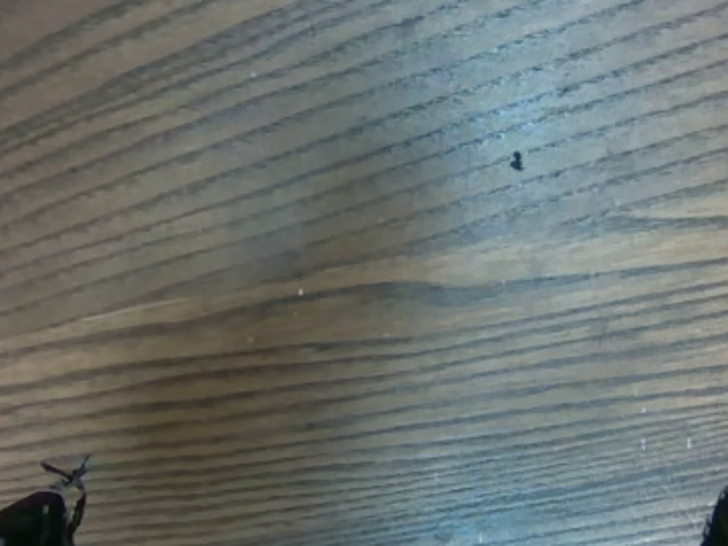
### Check whether the distance from the camera to the point at (595, 349) exceeds 0.1 m.
Yes

### What distance separates the point at (349, 518) from the point at (426, 224)? [metres]
0.087

### does the point at (472, 385) exceed 0.3 m in distance from the camera
No

### Camera-to-point at (216, 200) range? [metres]
0.180

### Depth to the point at (668, 270), please. [metres]
0.173

### what depth is the point at (426, 224) at
[metres]
0.176

### What's the z-distance of the point at (507, 524) from the camera? [metres]
0.183

### Is the point at (349, 518) less than 0.09 m out from the lens?
No

